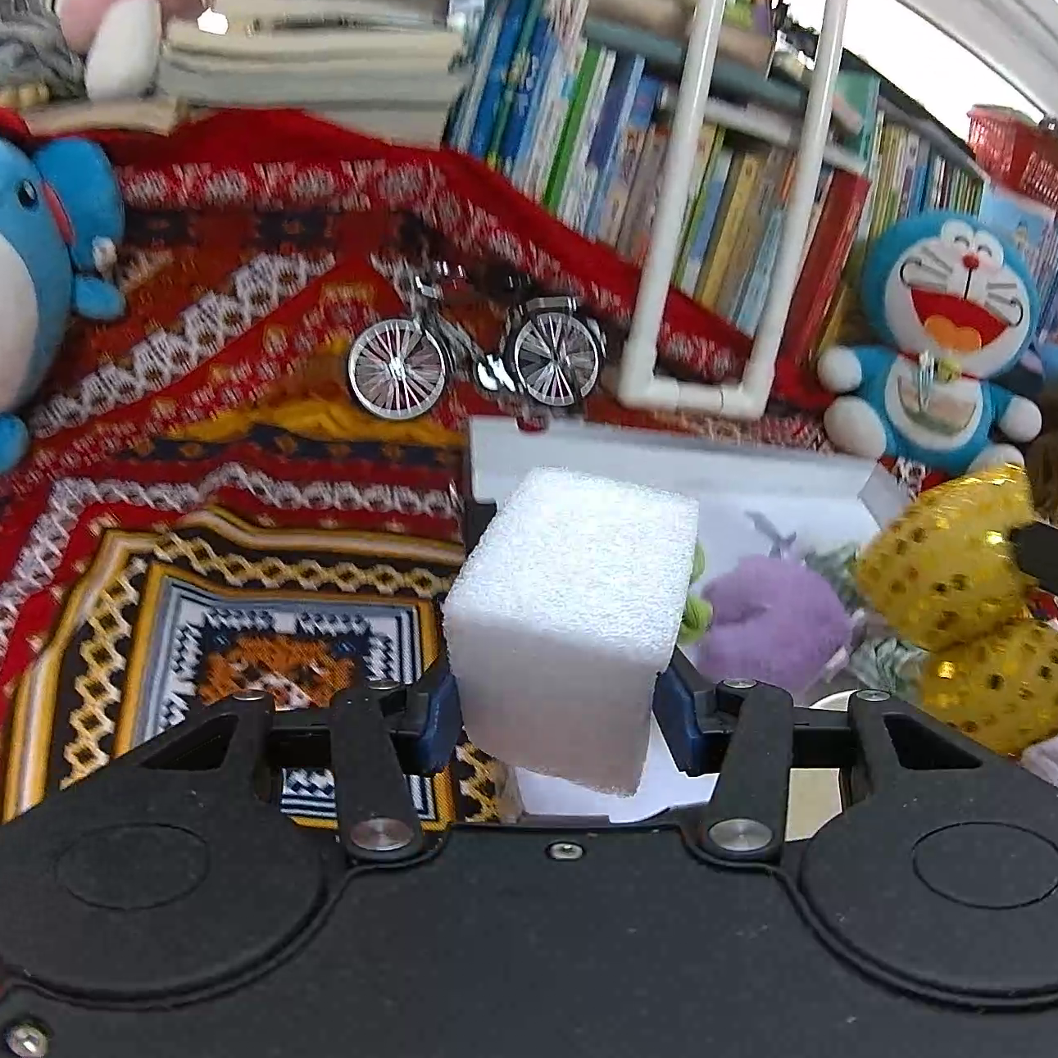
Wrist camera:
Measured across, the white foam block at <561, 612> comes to 4.4 cm.
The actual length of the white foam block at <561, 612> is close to 7.1 cm.
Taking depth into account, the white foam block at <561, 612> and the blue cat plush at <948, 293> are 47.8 cm apart.
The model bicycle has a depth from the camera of 41.5 cm.
